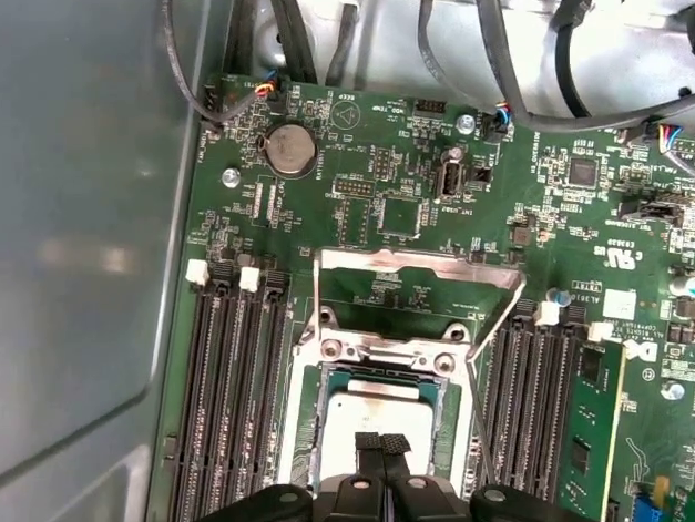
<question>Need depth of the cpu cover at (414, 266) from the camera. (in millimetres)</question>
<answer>Around 179 millimetres.</answer>
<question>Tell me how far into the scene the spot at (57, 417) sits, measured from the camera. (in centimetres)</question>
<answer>Maybe 11.8 centimetres.</answer>
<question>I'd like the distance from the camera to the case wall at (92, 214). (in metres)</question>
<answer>Maybe 0.123 metres.</answer>
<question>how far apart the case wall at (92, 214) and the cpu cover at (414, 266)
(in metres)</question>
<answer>The distance is about 0.115 metres.</answer>
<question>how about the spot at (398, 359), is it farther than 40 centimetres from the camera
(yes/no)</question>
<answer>no</answer>
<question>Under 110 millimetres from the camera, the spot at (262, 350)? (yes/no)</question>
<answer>no</answer>
